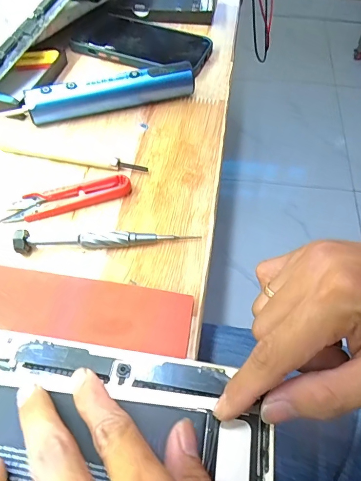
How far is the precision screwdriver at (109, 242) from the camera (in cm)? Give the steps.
Opposite edges: (12, 238), (201, 238)
Real size across the line of sight ≈ 13.3 cm
Size in pixels = 201 - 12 = 189 px
Focal length ≈ 380 px
Depth = focal length * real size / size in pixels = 380 * 13.3 / 189 = 26.7 cm
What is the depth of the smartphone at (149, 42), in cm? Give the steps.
Opposite edges: (77, 30), (207, 60)
Real size across the line of sight ≈ 14.7 cm
Size in pixels = sqrt((207 - 77)^2 + (60 - 30)^2) = 133 px
Depth = focal length * real size / size in pixels = 380 * 14.7 / 133 = 42.0 cm
